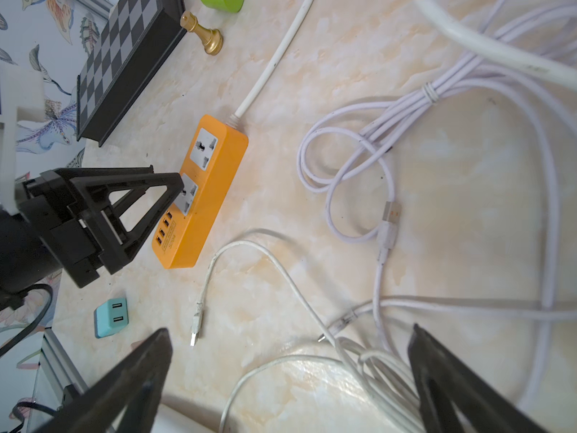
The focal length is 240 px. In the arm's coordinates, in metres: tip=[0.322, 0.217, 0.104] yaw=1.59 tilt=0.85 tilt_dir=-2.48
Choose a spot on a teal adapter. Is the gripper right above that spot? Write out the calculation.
Teal adapter: pixel (111, 318)
Spot straight below the gripper: (364, 306)
Gap right in the picture ≈ -0.353 m
Gap up in the picture ≈ -0.051 m
Picture right, in the arm's axes = (cos(yaw), sin(yaw)) = (cos(1.59), sin(1.59)) = (-0.019, 1.000)
Picture up, in the arm's axes = (-sin(yaw), cos(yaw)) = (-1.000, -0.019)
Move = gap right × picture right + gap up × picture up = -0.353 × (-0.019, 1.000) + (-0.051) × (-1.000, -0.019) = (0.058, -0.352) m
Target = tip + move = (0.322, 0.217) + (0.058, -0.352) = (0.380, -0.135) m
Length of the move = √(0.058² + (-0.352)²) = 0.357 m
Lined up (within 0.02 m)? 0.357 ≥ 0.02, so no
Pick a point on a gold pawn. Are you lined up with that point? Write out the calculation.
Gold pawn: pixel (212, 38)
Spot straight below the gripper: (364, 306)
Gap right in the picture ≈ -0.164 m
Gap up in the picture ≈ 0.272 m
Picture right, in the arm's axes = (cos(yaw), sin(yaw)) = (cos(1.59), sin(1.59)) = (-0.019, 1.000)
Picture up, in the arm's axes = (-sin(yaw), cos(yaw)) = (-1.000, -0.019)
Move = gap right × picture right + gap up × picture up = -0.164 × (-0.019, 1.000) + 0.272 × (-1.000, -0.019) = (-0.269, -0.169) m
Target = tip + move = (0.322, 0.217) + (-0.269, -0.169) = (0.053, 0.048) m
Length of the move = √((-0.269)² + (-0.169)²) = 0.318 m
Lined up (within 0.02 m)? 0.318 ≥ 0.02, so no
